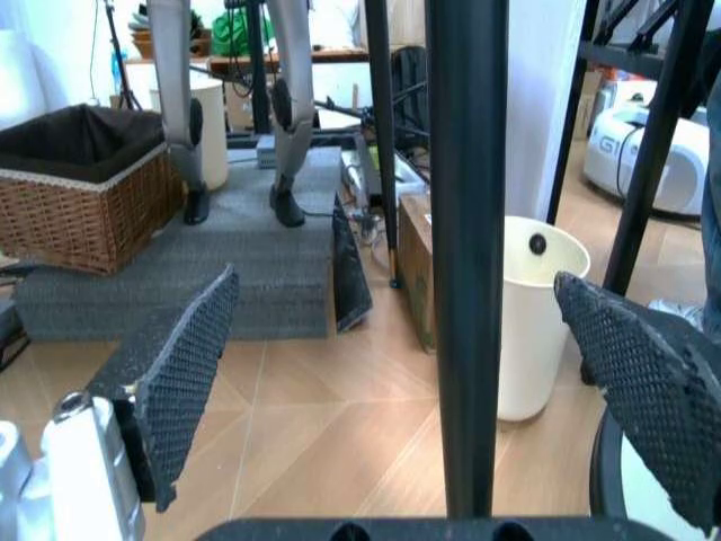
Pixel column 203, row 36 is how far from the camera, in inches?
82.4 in, roughly.
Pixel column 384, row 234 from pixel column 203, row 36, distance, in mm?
Roughly 1573 mm.
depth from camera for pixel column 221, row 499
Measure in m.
Depth: 0.618 m.
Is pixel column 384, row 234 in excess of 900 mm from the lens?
Yes.
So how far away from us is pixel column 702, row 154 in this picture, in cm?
Around 129.5 cm.
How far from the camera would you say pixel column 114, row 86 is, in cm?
229.2 cm, roughly.
